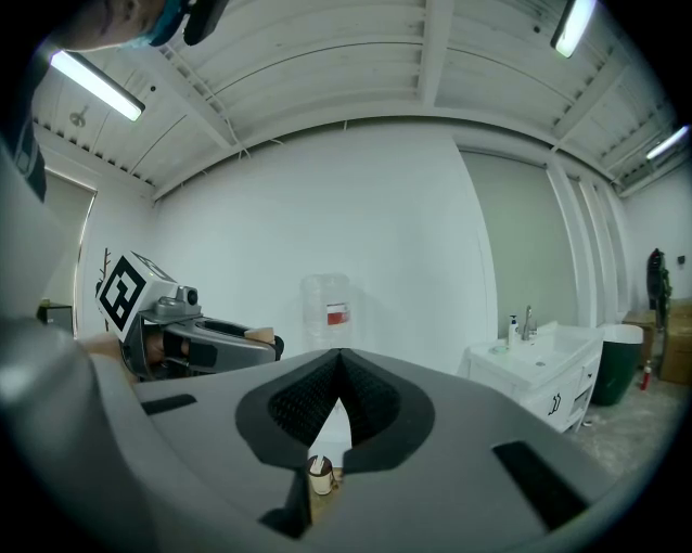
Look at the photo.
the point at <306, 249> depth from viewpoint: 1120 mm.
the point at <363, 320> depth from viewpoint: 1014 mm.
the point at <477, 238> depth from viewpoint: 944 mm.
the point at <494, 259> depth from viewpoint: 1030 mm.
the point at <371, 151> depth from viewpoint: 1128 mm.
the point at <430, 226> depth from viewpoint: 1005 mm.
